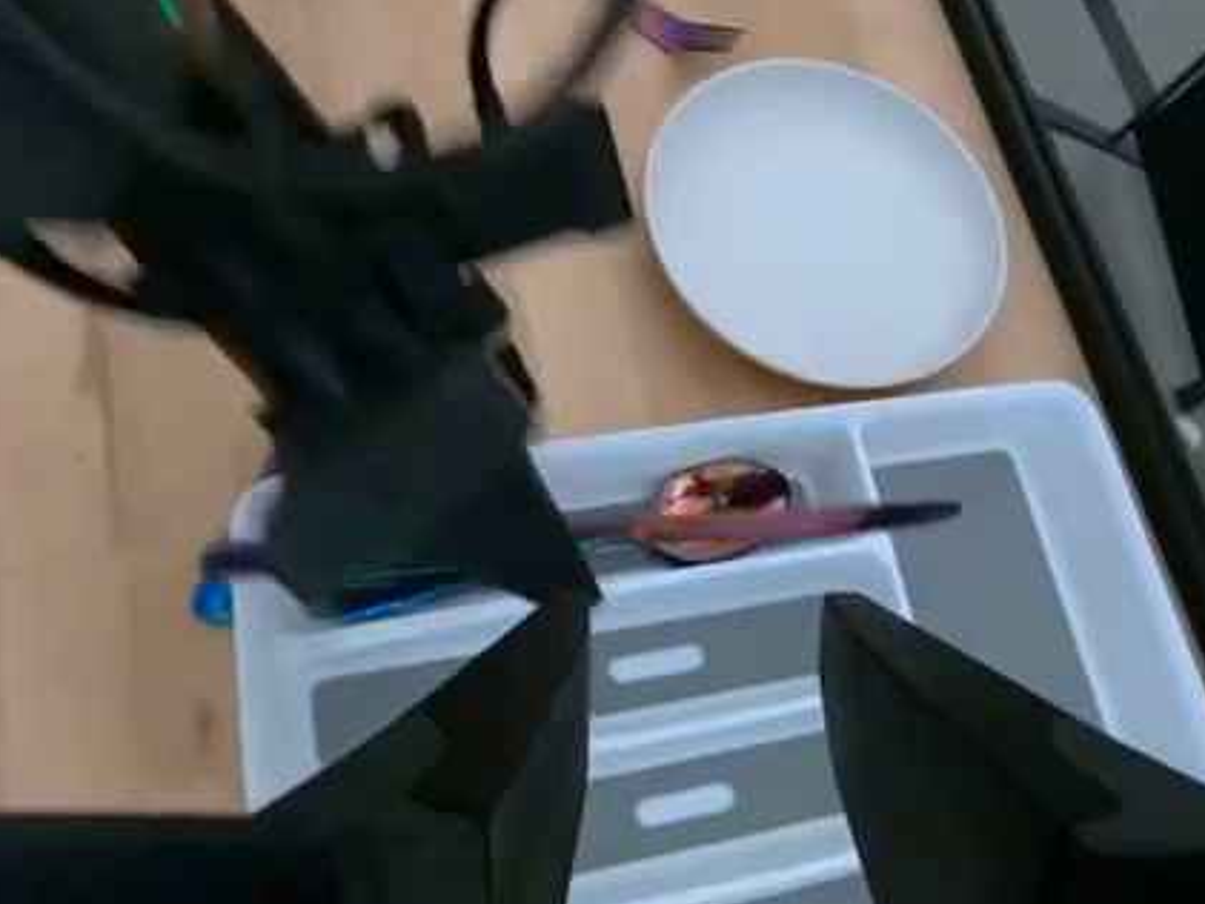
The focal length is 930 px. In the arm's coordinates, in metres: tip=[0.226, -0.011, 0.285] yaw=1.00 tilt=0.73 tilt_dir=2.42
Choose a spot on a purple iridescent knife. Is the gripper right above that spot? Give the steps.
Purple iridescent knife: at (805, 522)
Spot straight below the gripper: (552, 761)
Gap right in the image ~ 0.110 m
Gap up in the image ~ 0.104 m
Image right, in the arm's axes = (cos(yaw), sin(yaw)) = (cos(1.00), sin(1.00)) = (0.540, 0.841)
Image up, in the arm's axes = (-sin(yaw), cos(yaw)) = (-0.841, 0.540)
Move = gap right * image right + gap up * image up = 0.110 * (0.540, 0.841) + 0.104 * (-0.841, 0.540) = (-0.028, 0.149) m
Goal = tip + move = (0.226, -0.011) + (-0.028, 0.149) = (0.198, 0.138) m
Distance to move = sqrt((-0.028)**2 + 0.149**2) = 0.152 m
Lined up (within 0.02 m)? 0.152 >= 0.02, so no
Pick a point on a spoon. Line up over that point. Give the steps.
Spoon: at (719, 504)
Spot straight below the gripper: (552, 761)
Gap right in the image ~ 0.070 m
Gap up in the image ~ 0.109 m
Image right, in the arm's axes = (cos(yaw), sin(yaw)) = (cos(1.00), sin(1.00)) = (0.540, 0.841)
Image up, in the arm's axes = (-sin(yaw), cos(yaw)) = (-0.841, 0.540)
Move = gap right * image right + gap up * image up = 0.070 * (0.540, 0.841) + 0.109 * (-0.841, 0.540) = (-0.054, 0.118) m
Goal = tip + move = (0.226, -0.011) + (-0.054, 0.118) = (0.172, 0.107) m
Distance to move = sqrt((-0.054)**2 + 0.118**2) = 0.130 m
Lined up before moving (within 0.02 m)? 0.130 >= 0.02, so no
